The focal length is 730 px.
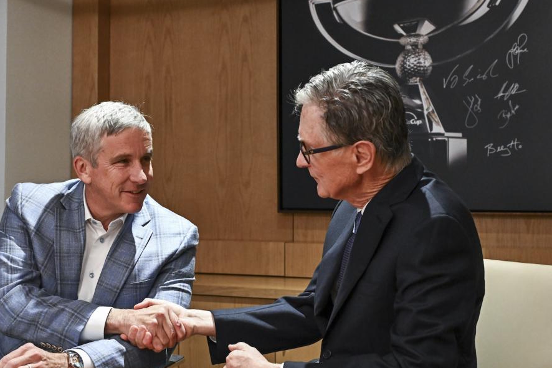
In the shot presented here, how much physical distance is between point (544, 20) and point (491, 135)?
620 mm

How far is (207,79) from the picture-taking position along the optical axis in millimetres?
4390

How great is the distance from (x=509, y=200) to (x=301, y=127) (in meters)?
2.15

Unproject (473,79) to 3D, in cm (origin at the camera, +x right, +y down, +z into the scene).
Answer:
(102, -54, 381)

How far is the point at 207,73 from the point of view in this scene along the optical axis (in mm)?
4391

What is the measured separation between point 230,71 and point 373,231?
2.71m

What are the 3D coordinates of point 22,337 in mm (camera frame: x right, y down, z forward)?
(-760, 462, 2166)

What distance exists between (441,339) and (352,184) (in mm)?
474

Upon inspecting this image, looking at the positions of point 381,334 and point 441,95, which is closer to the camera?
point 381,334

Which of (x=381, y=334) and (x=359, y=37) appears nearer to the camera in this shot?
(x=381, y=334)

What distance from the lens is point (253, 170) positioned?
4280 mm

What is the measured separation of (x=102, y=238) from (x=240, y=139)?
199cm

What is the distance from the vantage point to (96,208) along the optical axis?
241cm

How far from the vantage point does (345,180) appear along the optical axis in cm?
189

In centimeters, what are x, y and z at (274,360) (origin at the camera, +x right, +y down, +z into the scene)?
(-1, 90, 372)

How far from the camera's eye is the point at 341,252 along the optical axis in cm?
199

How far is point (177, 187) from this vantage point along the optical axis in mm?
4443

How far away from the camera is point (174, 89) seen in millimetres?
4465

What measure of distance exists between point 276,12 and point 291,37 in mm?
192

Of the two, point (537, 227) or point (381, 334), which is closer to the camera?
point (381, 334)

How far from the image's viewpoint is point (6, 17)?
4017mm
